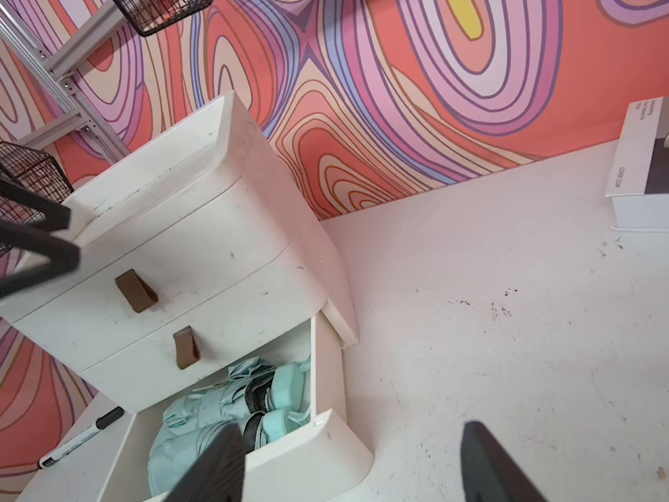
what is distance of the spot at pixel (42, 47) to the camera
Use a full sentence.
The distance between the lens and the spot at pixel (42, 47) is 74.2 centimeters.
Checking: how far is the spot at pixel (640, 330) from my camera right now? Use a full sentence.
The spot at pixel (640, 330) appears at a camera distance of 29.8 centimeters.
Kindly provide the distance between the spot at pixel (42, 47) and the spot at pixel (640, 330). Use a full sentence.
The direct distance between the spot at pixel (42, 47) and the spot at pixel (640, 330) works out to 102.3 centimeters.
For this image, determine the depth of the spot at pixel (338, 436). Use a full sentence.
Looking through the camera, the spot at pixel (338, 436) is about 32.0 centimeters away.
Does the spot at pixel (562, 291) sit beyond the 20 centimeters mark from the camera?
Yep.
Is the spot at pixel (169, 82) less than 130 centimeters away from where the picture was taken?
Yep.
